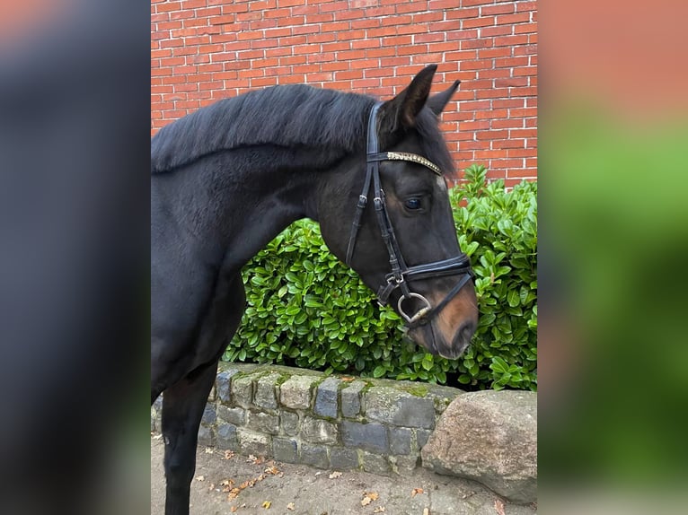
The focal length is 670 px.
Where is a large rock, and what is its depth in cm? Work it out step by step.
Pixel: (489, 442)
Endpoints: (436, 425), (536, 458)
Size in the image = sqrt((536 - 436)^2 + (458 - 425)^2) = 105 px
Actual size ≈ 35.1 cm
Depth = focal length * actual size / size in the image = 670 * 35.1 / 105 = 224.0 cm
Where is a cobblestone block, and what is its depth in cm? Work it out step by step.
Pixel: (400, 407)
Endpoints: (366, 399), (434, 416)
Size in the image = sqrt((434 - 366)^2 + (416 - 399)^2) = 70 px
Actual size ≈ 25.1 cm
Depth = focal length * actual size / size in the image = 670 * 25.1 / 70 = 240.2 cm
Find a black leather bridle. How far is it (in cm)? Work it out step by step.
Pixel: (391, 239)
Endpoints: (371, 109), (428, 319)
Size in the image = sqrt((428 - 371)^2 + (319 - 109)^2) = 218 px
Actual size ≈ 51.2 cm
Depth = focal length * actual size / size in the image = 670 * 51.2 / 218 = 157.4 cm
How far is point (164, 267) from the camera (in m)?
1.62
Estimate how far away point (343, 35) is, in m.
3.32
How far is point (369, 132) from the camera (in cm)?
158.9
